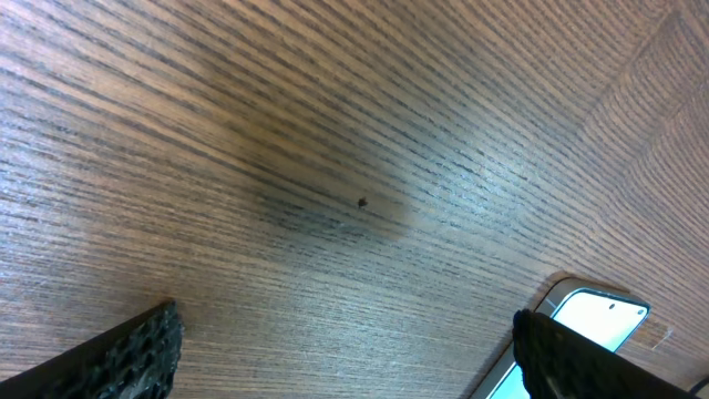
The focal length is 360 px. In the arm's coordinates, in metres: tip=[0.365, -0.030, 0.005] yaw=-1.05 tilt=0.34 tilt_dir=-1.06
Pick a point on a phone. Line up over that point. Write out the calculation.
Phone: at (599, 310)
Where the gripper would land: (331, 283)
Offset right in the picture ≈ 0.124 m
Offset up in the picture ≈ -0.043 m
Picture right, in the arm's axes = (cos(yaw), sin(yaw)) = (cos(-1.05), sin(-1.05)) = (0.498, -0.867)
Picture up, in the arm's axes = (-sin(yaw), cos(yaw)) = (0.867, 0.498)
Move = offset right × picture right + offset up × picture up = 0.124 × (0.498, -0.867) + (-0.043) × (0.867, 0.498) = (0.024, -0.129) m
Goal = tip + move = (0.365, -0.030) + (0.024, -0.129) = (0.389, -0.159) m
Distance to move = √(0.024² + (-0.129)²) = 0.131 m
Lined up to begin with (within 0.02 m)? 0.131 ≥ 0.02, so no
